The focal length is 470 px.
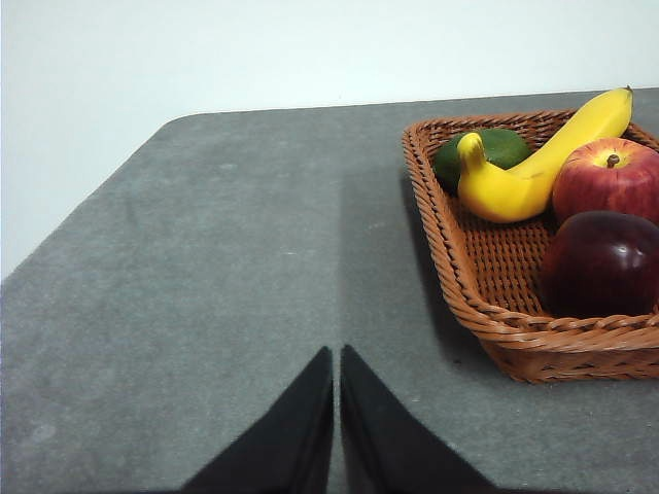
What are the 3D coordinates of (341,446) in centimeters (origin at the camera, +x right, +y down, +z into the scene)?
(0.2, 9.7, 22.8)

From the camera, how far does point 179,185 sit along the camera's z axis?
1.629 ft

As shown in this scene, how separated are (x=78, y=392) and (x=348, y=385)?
9.05 inches

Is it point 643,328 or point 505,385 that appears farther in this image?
point 505,385

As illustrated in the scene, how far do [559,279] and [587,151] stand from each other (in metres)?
0.116

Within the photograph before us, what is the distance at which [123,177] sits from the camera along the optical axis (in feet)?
1.730

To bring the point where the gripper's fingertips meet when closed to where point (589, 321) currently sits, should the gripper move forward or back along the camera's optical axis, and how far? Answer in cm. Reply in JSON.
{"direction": "forward", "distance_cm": 8.4}

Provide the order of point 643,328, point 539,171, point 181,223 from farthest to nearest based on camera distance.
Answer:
point 181,223
point 539,171
point 643,328

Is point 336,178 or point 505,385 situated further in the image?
point 336,178

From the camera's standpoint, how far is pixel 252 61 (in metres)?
0.677

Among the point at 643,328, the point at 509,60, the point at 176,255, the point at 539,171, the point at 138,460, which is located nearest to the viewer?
the point at 643,328

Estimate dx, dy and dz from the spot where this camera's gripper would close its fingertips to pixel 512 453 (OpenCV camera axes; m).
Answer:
(0.081, 0.067, 0.097)

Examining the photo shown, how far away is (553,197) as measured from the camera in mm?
336

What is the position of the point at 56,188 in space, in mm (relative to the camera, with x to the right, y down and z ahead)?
(-467, -98, 781)

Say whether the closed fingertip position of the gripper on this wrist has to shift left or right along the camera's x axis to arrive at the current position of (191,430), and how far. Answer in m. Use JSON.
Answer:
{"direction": "left", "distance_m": 0.076}

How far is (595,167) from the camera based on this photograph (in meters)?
0.308

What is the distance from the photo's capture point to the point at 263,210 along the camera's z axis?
439 mm

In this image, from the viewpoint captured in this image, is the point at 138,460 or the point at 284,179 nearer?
the point at 138,460

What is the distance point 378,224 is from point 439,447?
332 mm

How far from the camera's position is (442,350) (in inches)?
10.88

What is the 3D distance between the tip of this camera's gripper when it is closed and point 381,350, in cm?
16.2

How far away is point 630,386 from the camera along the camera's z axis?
0.248m

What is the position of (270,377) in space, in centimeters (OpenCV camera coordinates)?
(-3.8, 7.4, 26.7)

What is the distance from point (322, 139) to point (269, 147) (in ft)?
0.227

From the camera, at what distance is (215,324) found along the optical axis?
1.007 feet

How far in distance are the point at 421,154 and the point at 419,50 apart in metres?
0.365

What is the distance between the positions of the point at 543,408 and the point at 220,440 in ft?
0.537
